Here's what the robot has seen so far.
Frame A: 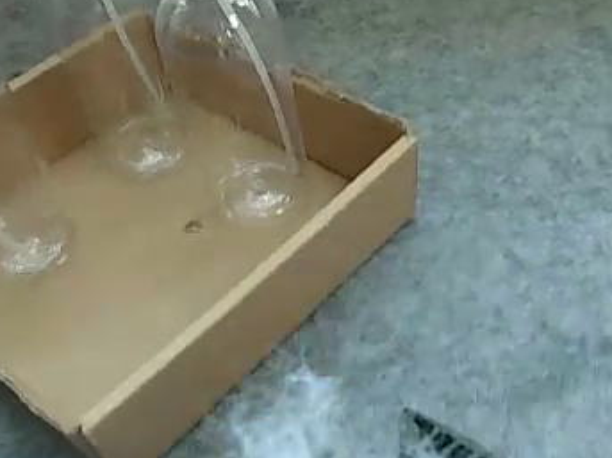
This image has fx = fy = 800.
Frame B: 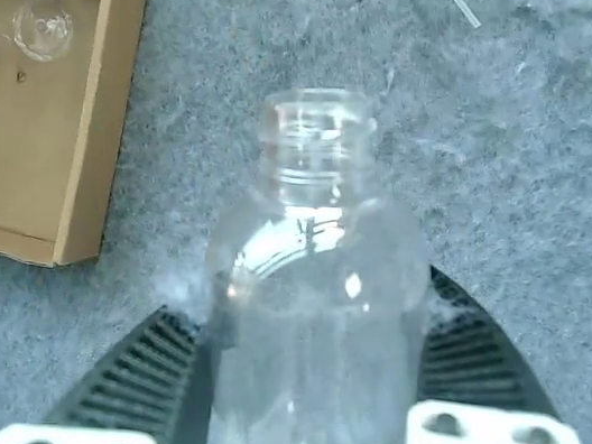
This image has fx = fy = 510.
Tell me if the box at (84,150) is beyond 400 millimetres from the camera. no
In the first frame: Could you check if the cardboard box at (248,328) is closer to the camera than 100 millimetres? no
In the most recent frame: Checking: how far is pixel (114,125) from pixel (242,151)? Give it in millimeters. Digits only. 75
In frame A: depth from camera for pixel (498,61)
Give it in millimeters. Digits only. 383
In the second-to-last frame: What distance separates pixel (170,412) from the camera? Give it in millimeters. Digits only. 258
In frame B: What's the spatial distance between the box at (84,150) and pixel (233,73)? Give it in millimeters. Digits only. 90
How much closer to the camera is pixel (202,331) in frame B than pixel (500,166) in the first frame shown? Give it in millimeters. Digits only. 227
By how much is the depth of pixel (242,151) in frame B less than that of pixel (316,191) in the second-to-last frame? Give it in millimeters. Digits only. 63
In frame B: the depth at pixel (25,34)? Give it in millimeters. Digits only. 296
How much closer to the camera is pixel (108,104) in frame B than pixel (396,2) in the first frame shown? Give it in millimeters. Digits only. 157
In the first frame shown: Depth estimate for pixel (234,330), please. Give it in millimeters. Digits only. 265
